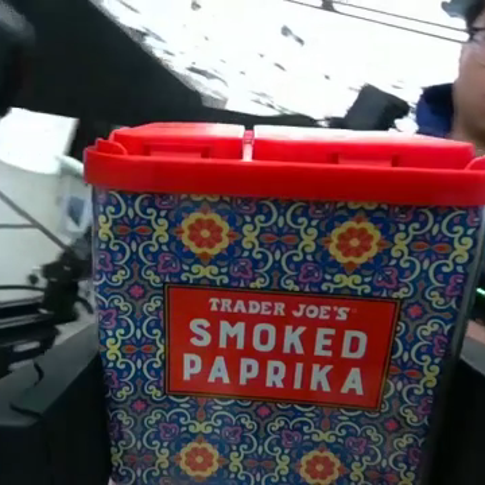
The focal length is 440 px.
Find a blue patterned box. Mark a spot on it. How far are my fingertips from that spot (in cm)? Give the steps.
Where the fingertips would meet: pixel (261, 322), depth ≈ 11.0 cm
Blue patterned box: pixel (245, 406), depth ≈ 7.5 cm
Forward = object depth - fingertip depth = 7.5 - 11.0 = -3.5 cm
Right of the fingertips ≈ -0.6 cm
Down from the fingertips ≈ 0.8 cm
Total distance = sqrt(forward^2 + right^2 + down^2) = sqrt((-3.5)^2 + (-0.6)^2 + 0.8^2) = 3.6 cm
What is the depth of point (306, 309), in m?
0.07
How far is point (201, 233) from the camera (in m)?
0.07
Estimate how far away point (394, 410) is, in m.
0.07
